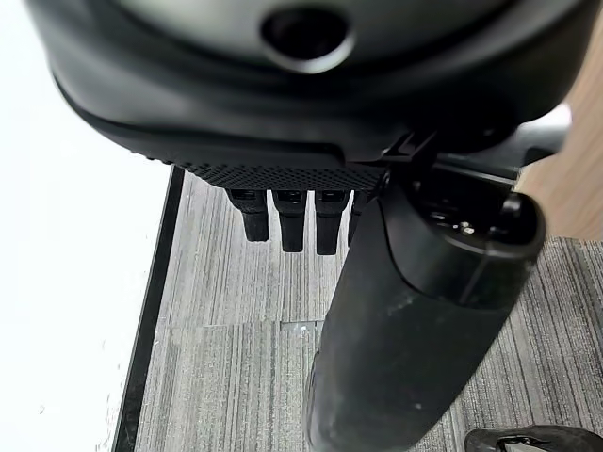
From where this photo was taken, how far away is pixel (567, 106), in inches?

10.3 in.

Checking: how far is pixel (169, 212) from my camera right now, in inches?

32.3 in.

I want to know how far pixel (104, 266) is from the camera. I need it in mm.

629 mm.

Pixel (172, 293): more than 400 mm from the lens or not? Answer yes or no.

Yes.

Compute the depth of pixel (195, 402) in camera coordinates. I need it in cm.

59.6 cm.

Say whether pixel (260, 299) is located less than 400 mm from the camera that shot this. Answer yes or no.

No.

